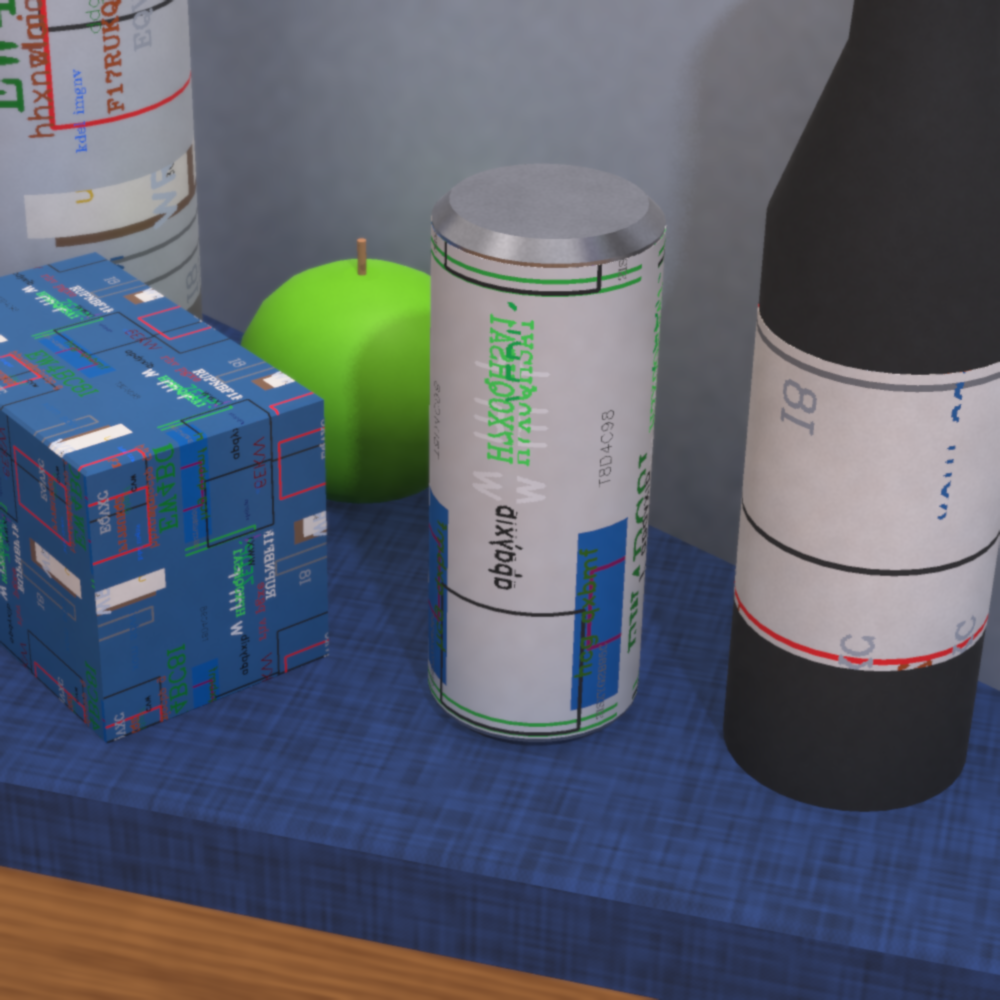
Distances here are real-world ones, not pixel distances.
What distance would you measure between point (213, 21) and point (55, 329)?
170 millimetres

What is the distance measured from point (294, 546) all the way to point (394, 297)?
0.095m

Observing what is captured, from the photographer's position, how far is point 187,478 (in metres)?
0.535

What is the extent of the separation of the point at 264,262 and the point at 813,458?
28.8cm

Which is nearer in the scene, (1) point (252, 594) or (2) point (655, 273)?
(2) point (655, 273)

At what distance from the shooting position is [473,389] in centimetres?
51.1

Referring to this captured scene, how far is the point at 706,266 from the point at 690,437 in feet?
0.170

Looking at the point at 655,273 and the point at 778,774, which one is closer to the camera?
the point at 655,273

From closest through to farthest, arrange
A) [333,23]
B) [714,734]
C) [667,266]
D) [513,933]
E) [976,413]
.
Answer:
[976,413] < [513,933] < [714,734] < [667,266] < [333,23]

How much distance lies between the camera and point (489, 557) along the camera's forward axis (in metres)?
0.529

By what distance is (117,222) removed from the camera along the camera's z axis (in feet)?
2.104

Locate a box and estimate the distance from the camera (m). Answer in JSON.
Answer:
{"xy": [151, 501], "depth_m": 0.531}

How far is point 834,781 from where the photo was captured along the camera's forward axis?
0.533 metres

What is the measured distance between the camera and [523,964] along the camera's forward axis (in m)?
0.526

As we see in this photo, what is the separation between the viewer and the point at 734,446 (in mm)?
618

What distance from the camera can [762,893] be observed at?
1.672ft

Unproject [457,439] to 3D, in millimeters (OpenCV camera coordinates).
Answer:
(-10, -14, 521)

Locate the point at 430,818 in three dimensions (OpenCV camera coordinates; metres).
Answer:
(-0.016, 0.074, 0.531)
